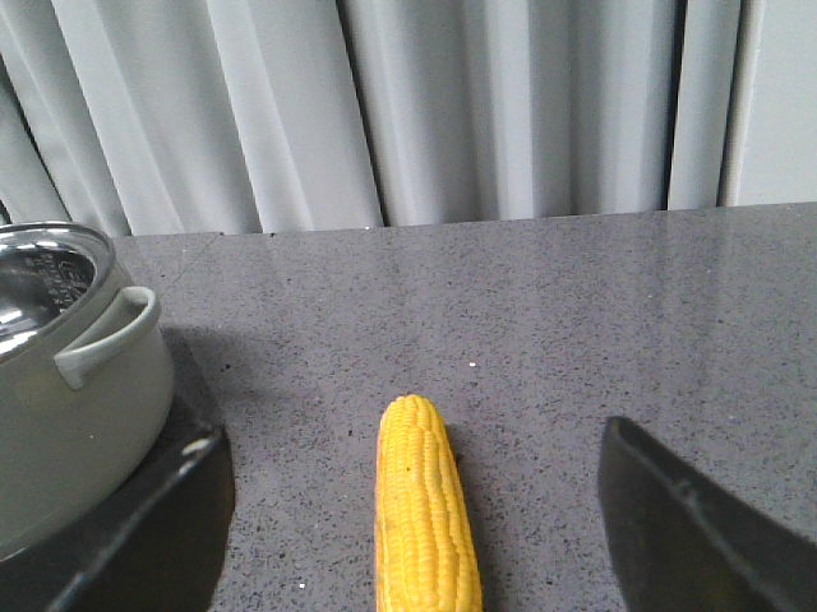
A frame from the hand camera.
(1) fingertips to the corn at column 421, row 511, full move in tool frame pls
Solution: Right by 0.006 m, down by 0.140 m, forward by 0.154 m
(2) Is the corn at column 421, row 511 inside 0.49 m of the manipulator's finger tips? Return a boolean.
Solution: True
